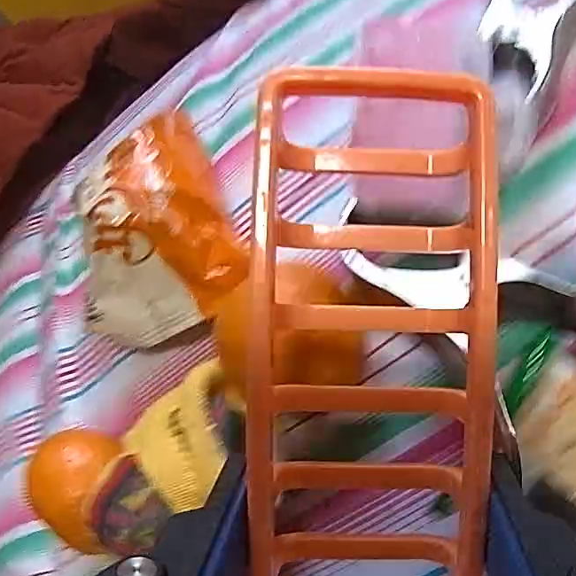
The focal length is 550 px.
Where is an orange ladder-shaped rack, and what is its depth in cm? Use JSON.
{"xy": [467, 483], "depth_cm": 10.2}
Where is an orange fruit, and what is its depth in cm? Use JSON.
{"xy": [68, 463], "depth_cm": 18.0}
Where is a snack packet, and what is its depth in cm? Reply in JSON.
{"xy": [162, 247], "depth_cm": 20.1}
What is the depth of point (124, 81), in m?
0.408
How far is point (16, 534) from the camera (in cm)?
25.4
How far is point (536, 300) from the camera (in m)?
0.156
